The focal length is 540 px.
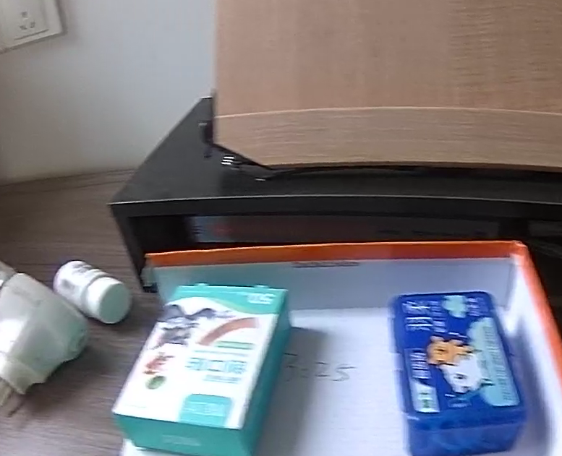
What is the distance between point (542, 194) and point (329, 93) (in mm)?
144

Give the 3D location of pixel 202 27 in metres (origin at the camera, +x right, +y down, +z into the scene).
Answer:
(-0.078, -0.195, 0.493)

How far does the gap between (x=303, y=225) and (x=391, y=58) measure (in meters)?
0.12

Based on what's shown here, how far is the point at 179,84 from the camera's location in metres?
0.53

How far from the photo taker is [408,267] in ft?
1.03

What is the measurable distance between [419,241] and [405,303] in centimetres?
5.6

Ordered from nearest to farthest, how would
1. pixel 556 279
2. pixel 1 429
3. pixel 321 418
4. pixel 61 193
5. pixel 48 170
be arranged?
pixel 321 418, pixel 1 429, pixel 556 279, pixel 61 193, pixel 48 170

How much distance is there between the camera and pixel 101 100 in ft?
1.82

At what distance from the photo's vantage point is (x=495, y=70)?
314 mm

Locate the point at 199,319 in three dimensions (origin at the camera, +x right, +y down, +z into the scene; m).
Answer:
(-0.046, 0.050, 0.299)

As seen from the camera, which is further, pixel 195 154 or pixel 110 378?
pixel 195 154

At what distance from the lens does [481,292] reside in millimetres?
309

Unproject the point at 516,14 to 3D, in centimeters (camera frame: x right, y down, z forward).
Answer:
(14.5, -14.6, 30.8)

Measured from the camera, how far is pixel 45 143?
599 millimetres

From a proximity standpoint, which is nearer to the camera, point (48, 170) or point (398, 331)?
point (398, 331)

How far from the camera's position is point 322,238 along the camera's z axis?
34.8 cm

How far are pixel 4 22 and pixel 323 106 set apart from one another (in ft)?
1.35

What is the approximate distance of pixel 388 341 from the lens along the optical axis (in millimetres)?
306

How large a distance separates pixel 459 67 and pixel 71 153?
1.481 ft

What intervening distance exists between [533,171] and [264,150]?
0.17 metres

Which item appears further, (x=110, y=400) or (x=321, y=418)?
(x=110, y=400)

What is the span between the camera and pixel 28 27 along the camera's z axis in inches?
20.40

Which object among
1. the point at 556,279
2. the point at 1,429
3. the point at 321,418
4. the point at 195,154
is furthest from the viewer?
the point at 195,154
